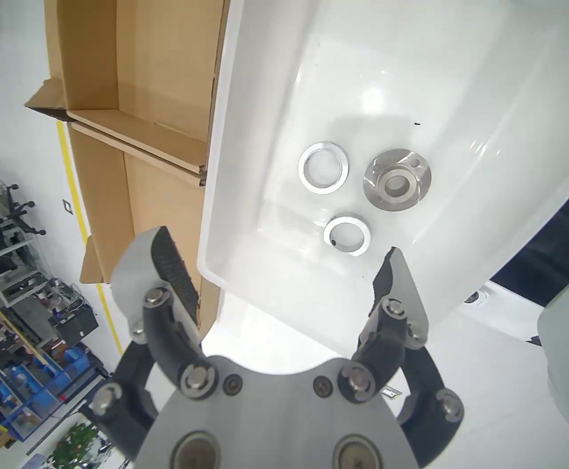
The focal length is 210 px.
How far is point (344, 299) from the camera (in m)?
0.26
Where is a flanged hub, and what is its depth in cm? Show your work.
Position in the image: (419, 176)
Opposite edges: (397, 149), (397, 211)
Apparent span = 211 - 149 = 62 px
True span: about 5.6 cm
Distance = focal length * true span / apparent span = 210 * 5.6 / 62 = 19.0 cm
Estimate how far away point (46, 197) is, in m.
1.94
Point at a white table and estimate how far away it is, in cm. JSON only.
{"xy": [399, 67], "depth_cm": 16.0}
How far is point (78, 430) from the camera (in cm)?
349.2
